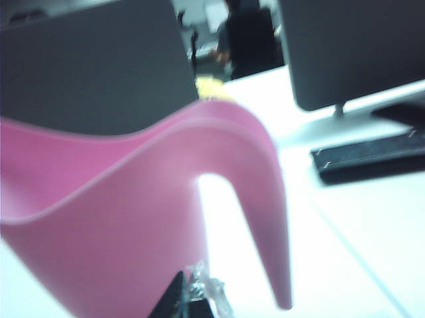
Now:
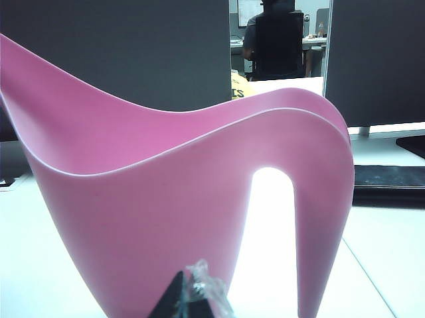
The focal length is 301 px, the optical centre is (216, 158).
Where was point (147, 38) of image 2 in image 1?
[107, 67]
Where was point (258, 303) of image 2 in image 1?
[248, 301]
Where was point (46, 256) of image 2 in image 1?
[43, 298]
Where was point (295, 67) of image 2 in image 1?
[274, 58]
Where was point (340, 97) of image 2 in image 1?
[307, 82]
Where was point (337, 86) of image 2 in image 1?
[301, 73]
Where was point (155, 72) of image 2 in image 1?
[122, 98]
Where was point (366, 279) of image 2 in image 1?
[350, 255]
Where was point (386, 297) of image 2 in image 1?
[370, 270]
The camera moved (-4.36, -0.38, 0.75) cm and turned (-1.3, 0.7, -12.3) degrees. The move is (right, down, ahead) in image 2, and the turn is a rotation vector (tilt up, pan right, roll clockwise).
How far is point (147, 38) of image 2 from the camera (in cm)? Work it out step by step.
Match in image 1: (107, 67)
Lens distortion: small
Corrected for the turn = (107, 67) rotated by (1.3, -0.7, 12.3) degrees = (125, 37)
Shift in x = 125 − 147 = -22 px
Pixels from centre = 125 − 216 = -91 px
Depth = (focal length × move right − pixels from centre × move ahead) / shift = (301 × (-4.36) − (-91) × 0.75) / (-22) = (-1312.36 − (-68.25)) / (-22) = -1244.11 / (-22) = 56.6 cm
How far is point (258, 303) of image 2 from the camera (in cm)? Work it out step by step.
Match in image 1: (248, 301)
Lens distortion: small
Corrected for the turn = (248, 301) rotated by (1.3, -0.7, 12.3) degrees = (214, 296)
Shift in x = 214 − 258 = -44 px
Pixels from centre = 214 − 216 = -2 px
Depth = (focal length × move right − pixels from centre × move ahead) / shift = (301 × (-4.36) − (-2) × 0.75) / (-44) = (-1312.36 − (-1.5)) / (-44) = -1310.86 / (-44) = 29.8 cm
